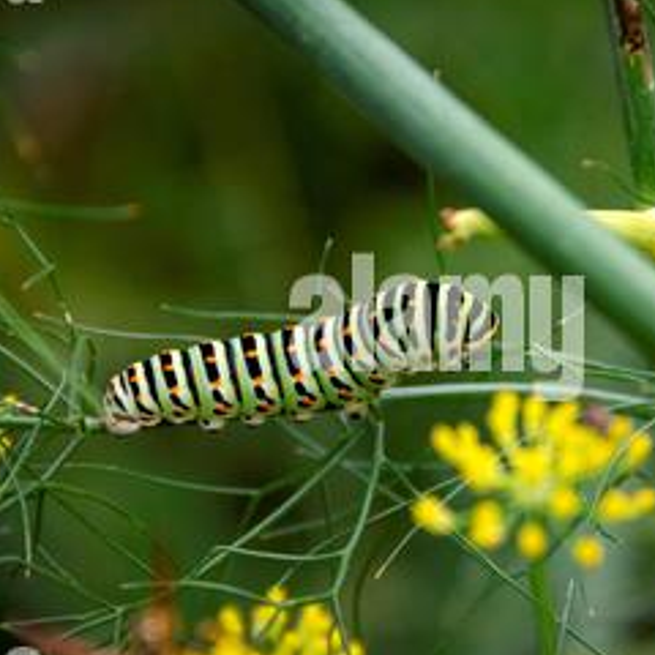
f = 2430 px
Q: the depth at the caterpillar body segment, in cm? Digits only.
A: 24.7
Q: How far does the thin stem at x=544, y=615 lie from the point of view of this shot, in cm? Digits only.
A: 24.1
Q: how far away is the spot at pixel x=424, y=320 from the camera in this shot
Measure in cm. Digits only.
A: 23.9
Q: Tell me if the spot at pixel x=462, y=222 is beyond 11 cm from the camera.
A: Yes
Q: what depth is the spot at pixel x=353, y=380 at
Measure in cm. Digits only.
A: 24.8
